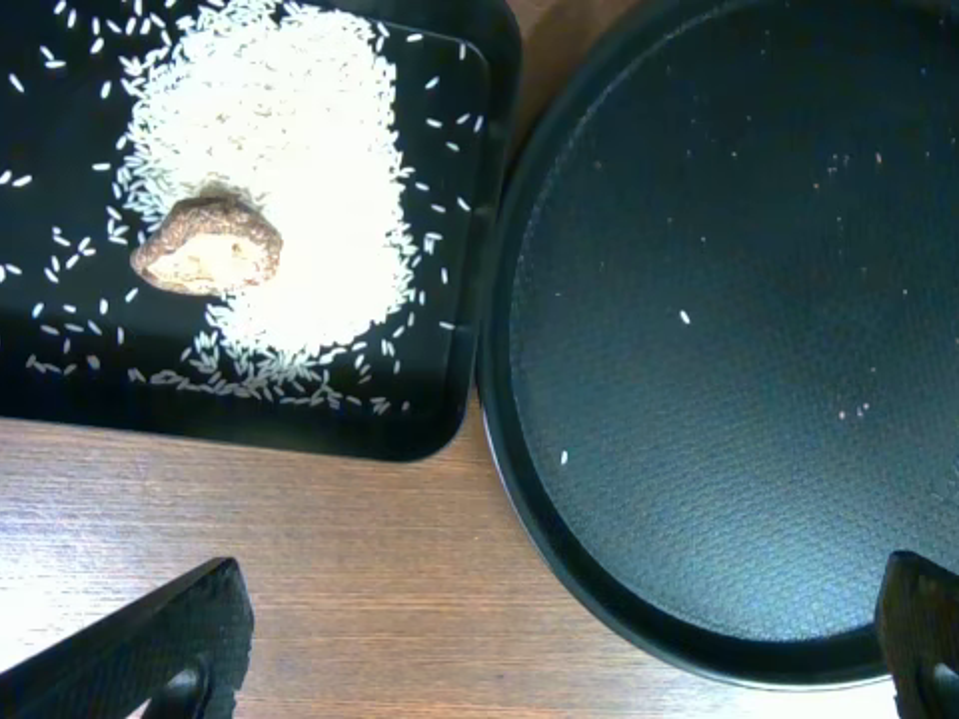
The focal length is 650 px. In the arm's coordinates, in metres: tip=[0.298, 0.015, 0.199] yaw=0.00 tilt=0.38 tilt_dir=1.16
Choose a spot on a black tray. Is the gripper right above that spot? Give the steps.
Black tray: pixel (40, 130)
Where the gripper would land: (497, 387)
Gap right in the picture ≈ -0.181 m
Gap up in the picture ≈ 0.104 m
Picture right, in the arm's axes = (cos(yaw), sin(yaw)) = (cos(0.00), sin(0.00)) = (1.000, 0.000)
Picture up, in the arm's axes = (-sin(yaw), cos(yaw)) = (0.000, 1.000)
Move = gap right × picture right + gap up × picture up = -0.181 × (1.000, 0.000) + 0.104 × (0.000, 1.000) = (-0.181, 0.104) m
New position = tip + move = (0.298, 0.015) + (-0.181, 0.104) = (0.117, 0.119) m
Length of the move = √((-0.181)² + 0.104²) = 0.209 m
Lined up (within 0.02 m)? 0.209 ≥ 0.02, so no
